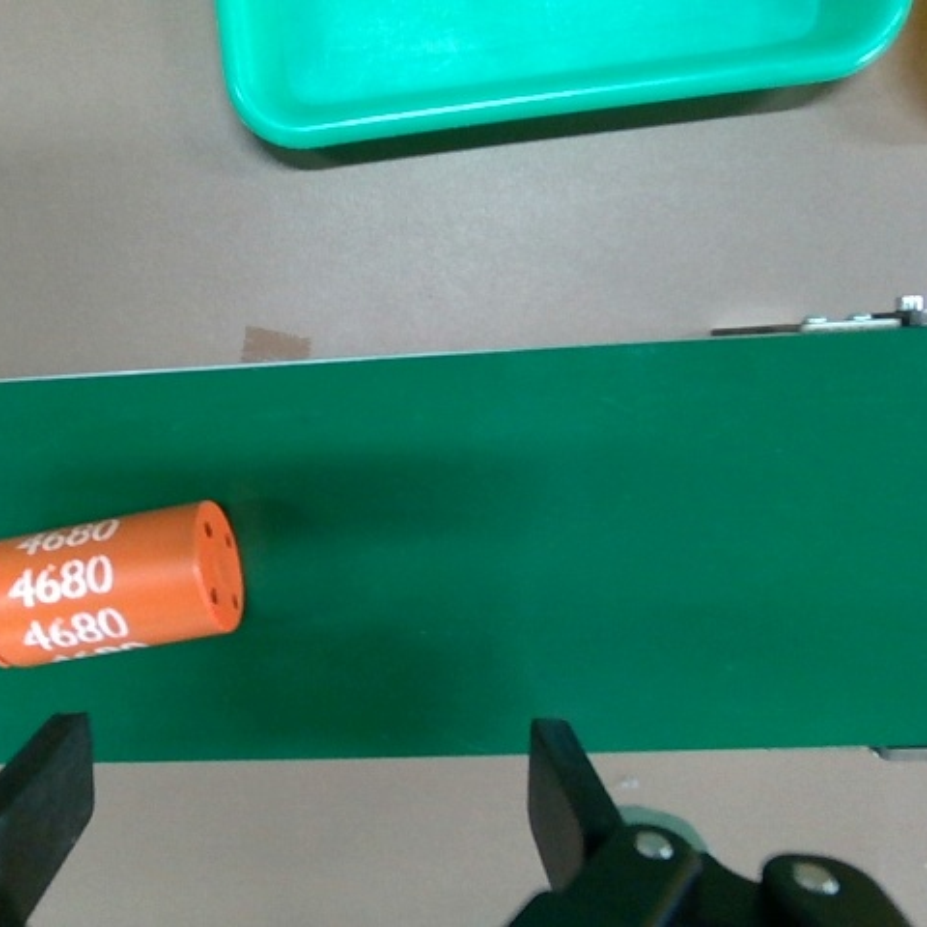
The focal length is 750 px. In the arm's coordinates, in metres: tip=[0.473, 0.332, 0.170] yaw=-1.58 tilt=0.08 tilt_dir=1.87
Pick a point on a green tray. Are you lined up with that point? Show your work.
Green tray: pixel (319, 72)
Going straight down, the gripper lands at: (355, 592)
Offset right in the image ≈ -0.018 m
Offset up in the image ≈ 0.199 m
Image right, in the arm's axes = (cos(yaw), sin(yaw)) = (cos(-1.58), sin(-1.58)) = (-0.009, -1.000)
Image up, in the arm's axes = (-sin(yaw), cos(yaw)) = (1.000, -0.009)
Move = offset right × image right + offset up × image up = -0.018 × (-0.009, -1.000) + 0.199 × (1.000, -0.009) = (0.199, 0.016) m
Goal = tip + move = (0.473, 0.332) + (0.199, 0.016) = (0.672, 0.348) m
Length of the move = √(0.199² + 0.016²) = 0.200 m
Lined up (within 0.02 m)? 0.200 ≥ 0.02, so no
